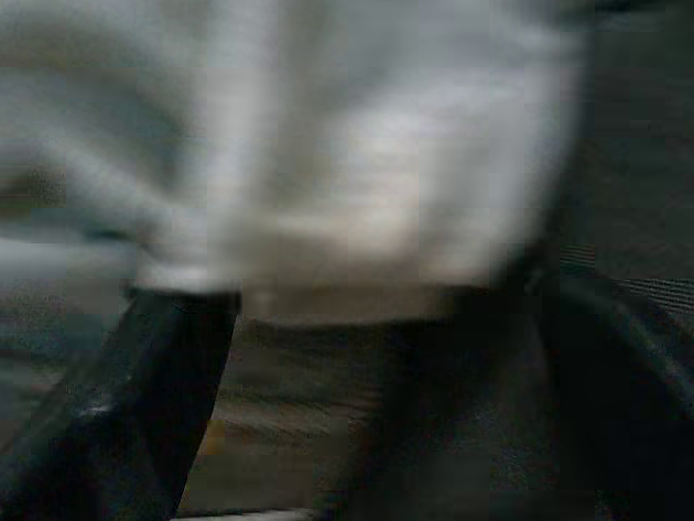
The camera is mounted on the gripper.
depth diff the surface at (542, 304) - the surface at (107, 469) (cm) = 3.9
depth to the surface at (630, 327) (cm) = 6.8
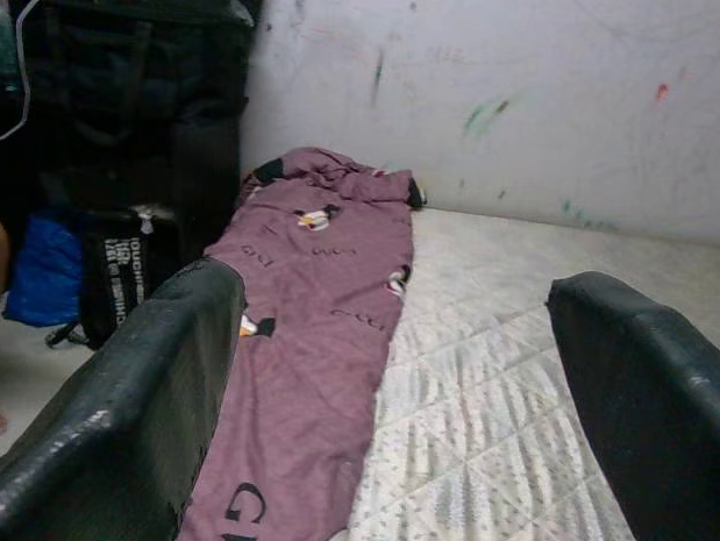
depth to the surface at (135, 15) (cm) = 91.2
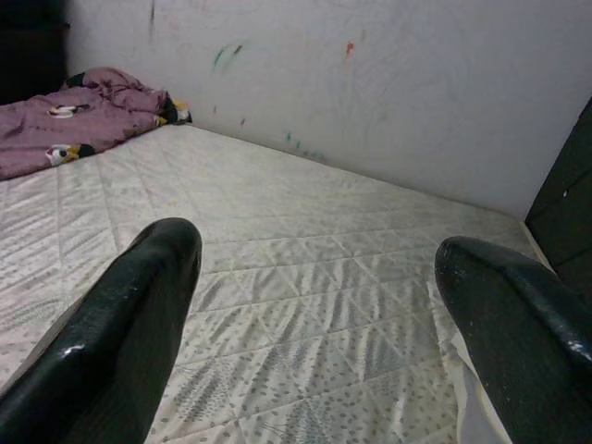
depth to the surface at (201, 402) (cm) = 48.2
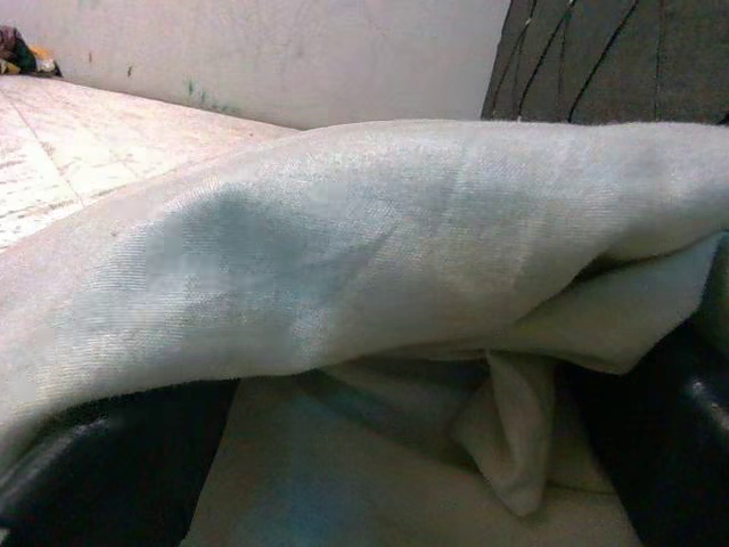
depth to the surface at (29, 143) (cm) = 71.1
